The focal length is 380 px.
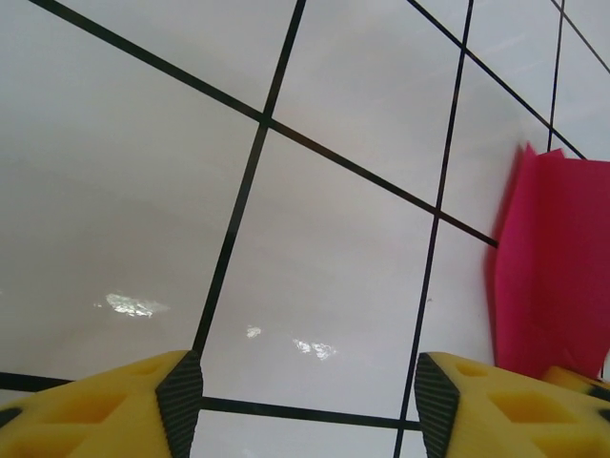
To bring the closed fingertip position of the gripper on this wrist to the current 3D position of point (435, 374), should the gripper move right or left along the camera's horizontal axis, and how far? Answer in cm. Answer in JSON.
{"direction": "right", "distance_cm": 2.7}

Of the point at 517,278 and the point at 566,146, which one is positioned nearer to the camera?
the point at 517,278

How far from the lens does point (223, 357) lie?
125mm

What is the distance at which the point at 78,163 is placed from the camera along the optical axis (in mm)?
107

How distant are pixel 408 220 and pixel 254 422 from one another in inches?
4.24

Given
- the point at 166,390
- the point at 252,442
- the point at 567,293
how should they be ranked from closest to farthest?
the point at 166,390 < the point at 252,442 < the point at 567,293

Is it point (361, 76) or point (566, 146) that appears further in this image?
point (566, 146)

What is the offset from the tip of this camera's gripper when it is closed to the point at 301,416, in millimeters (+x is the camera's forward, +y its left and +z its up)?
(46, 2, -34)

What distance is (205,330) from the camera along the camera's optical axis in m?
0.12

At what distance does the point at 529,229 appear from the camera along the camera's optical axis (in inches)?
9.05

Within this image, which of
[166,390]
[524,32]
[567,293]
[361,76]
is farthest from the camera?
[524,32]

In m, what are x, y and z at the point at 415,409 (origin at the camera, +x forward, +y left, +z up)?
(0.170, -0.051, -0.081)

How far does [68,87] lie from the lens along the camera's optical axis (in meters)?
0.11

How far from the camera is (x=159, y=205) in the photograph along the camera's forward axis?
118mm

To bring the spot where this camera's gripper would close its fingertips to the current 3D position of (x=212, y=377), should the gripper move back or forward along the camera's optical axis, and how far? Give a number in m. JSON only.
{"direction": "forward", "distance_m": 0.029}

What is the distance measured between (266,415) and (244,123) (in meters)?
0.10

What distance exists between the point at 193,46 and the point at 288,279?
0.288 feet

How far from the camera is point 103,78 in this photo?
0.11 metres

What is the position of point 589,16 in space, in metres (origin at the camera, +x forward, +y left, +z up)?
(0.308, -0.235, 0.176)

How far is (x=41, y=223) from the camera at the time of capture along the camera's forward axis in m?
0.10

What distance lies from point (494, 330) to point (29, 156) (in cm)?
22.1

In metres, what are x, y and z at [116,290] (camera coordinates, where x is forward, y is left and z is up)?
(0.110, 0.055, -0.017)

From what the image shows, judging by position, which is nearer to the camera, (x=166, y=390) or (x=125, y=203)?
(x=166, y=390)

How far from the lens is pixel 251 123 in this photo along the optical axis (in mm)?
137

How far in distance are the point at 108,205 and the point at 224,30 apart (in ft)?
0.25

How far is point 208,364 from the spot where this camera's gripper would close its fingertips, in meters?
0.04
